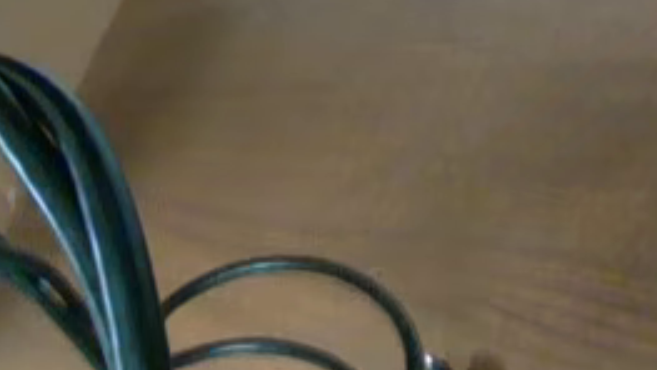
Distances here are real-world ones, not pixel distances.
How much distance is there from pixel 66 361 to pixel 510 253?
0.477 metres

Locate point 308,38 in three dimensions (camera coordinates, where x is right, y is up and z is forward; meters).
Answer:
(-0.020, 0.132, 0.740)

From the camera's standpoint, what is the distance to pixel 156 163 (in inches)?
32.87

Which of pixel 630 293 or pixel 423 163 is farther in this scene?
pixel 423 163

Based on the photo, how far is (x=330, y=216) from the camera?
611mm

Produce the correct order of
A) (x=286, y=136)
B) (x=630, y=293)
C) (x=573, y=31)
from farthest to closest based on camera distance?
(x=286, y=136) > (x=573, y=31) > (x=630, y=293)

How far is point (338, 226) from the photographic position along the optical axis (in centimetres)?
59.9

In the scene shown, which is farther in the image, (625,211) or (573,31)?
(573,31)

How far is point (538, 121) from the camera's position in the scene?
52.4 cm

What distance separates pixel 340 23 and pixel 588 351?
376 millimetres

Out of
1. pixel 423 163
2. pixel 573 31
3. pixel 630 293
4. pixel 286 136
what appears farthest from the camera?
pixel 286 136

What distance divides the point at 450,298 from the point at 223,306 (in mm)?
213

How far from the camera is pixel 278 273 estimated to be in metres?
0.620

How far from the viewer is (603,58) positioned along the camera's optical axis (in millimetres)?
512

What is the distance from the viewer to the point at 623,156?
0.474 m

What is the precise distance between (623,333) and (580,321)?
0.88 inches

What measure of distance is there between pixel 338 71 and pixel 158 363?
2.007ft

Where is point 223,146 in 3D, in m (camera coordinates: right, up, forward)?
(-0.100, 0.036, 0.759)

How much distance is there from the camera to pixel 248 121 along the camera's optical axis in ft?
2.456

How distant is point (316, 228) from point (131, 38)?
1.755 feet

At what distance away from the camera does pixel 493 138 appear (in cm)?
54.0

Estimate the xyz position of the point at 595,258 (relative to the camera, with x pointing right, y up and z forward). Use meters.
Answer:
(0.134, -0.038, 0.455)
